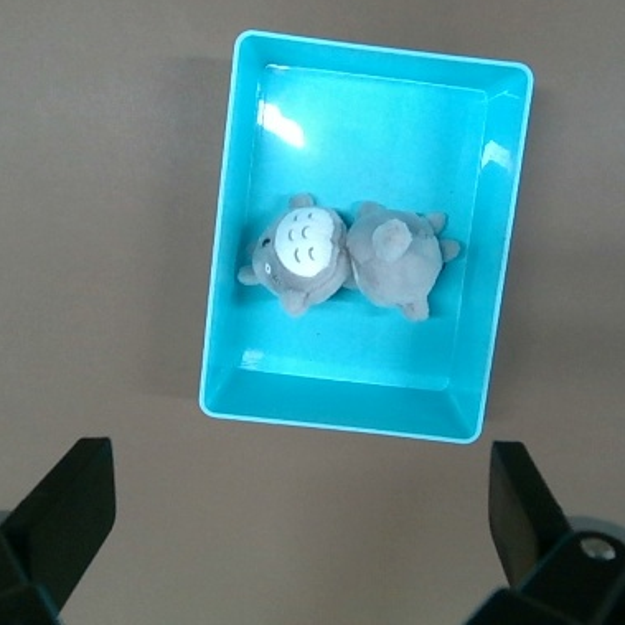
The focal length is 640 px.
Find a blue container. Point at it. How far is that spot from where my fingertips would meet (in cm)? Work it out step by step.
Where the fingertips would meet: pixel (301, 478), depth ≈ 16.4 cm
Blue container: pixel (345, 122), depth ≈ 61.6 cm
Ahead = object depth − fingertip depth = 61.6 − 16.4 = 45.2 cm
Right of the fingertips ≈ 1.4 cm
Down from the fingertips ≈ -17.1 cm
Straight-line distance = √(ahead² + right² + down²) = √(45.2² + 1.4² + (-17.1)²) = 48.3 cm
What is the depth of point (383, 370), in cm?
64.3
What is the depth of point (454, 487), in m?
0.657
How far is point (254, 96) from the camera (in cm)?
59.5
